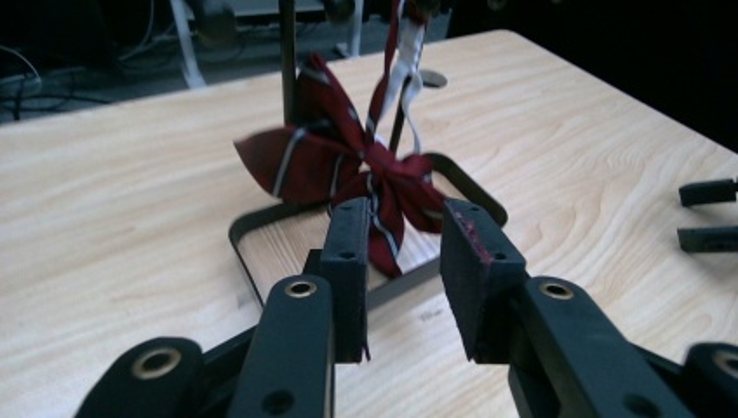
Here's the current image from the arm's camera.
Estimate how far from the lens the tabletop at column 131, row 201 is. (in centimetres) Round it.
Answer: 31 cm
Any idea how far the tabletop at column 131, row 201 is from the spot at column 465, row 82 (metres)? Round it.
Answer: 0.41 m
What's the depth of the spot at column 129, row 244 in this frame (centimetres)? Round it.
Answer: 28 cm
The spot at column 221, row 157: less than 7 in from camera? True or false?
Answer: false
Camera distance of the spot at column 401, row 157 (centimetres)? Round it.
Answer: 38 cm
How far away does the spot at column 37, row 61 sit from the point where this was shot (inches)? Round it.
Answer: 58 in
